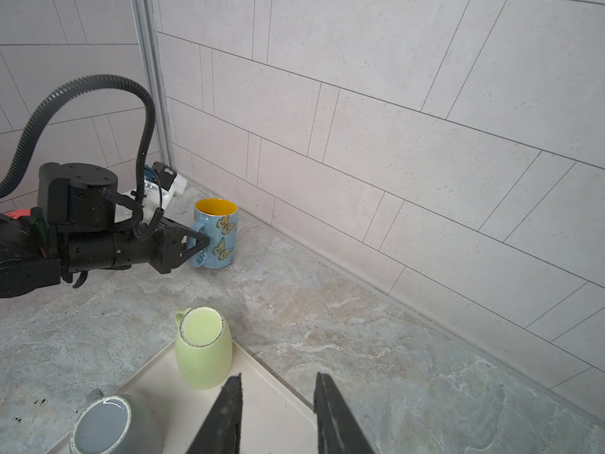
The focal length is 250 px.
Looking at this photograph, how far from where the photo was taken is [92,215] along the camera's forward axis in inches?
10.79

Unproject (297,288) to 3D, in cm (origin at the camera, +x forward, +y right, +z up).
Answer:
(53.4, -1.4, -12.4)

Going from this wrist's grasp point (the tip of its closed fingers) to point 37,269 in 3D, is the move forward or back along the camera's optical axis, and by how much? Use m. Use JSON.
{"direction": "forward", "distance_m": 0.155}

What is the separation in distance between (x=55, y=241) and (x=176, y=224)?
0.143 meters

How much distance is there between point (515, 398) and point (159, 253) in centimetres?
63.1

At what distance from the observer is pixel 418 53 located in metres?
0.397

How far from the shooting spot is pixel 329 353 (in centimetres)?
44.2

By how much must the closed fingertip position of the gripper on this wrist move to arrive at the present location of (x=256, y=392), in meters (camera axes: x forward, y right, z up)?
(0.276, -0.059, -0.179)

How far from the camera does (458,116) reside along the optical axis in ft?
1.330

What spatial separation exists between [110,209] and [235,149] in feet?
1.316

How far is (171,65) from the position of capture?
63.8 cm

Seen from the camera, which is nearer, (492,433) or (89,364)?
(89,364)

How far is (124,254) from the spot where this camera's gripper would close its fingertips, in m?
0.329

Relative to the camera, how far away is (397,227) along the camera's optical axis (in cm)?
52.4

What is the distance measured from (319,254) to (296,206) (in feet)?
0.426

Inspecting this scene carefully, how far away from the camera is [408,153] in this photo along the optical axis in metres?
0.459

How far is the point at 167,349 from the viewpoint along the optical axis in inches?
14.83

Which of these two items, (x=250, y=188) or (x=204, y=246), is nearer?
(x=204, y=246)

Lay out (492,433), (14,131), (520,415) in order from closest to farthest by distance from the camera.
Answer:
(492,433), (520,415), (14,131)

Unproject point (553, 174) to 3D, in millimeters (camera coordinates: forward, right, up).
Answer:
(382, 333, 63)

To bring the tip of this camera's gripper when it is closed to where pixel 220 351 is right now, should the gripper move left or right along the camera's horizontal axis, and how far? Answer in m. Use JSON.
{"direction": "left", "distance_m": 0.101}

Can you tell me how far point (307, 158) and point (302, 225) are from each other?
159mm

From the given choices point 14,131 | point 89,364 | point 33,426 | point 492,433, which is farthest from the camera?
point 14,131

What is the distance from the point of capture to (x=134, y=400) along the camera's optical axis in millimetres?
263

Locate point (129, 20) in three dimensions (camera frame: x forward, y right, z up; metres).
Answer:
(0.583, -0.403, 0.446)

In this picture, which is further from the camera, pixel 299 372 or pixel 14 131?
pixel 14 131

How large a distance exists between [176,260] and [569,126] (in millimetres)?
546
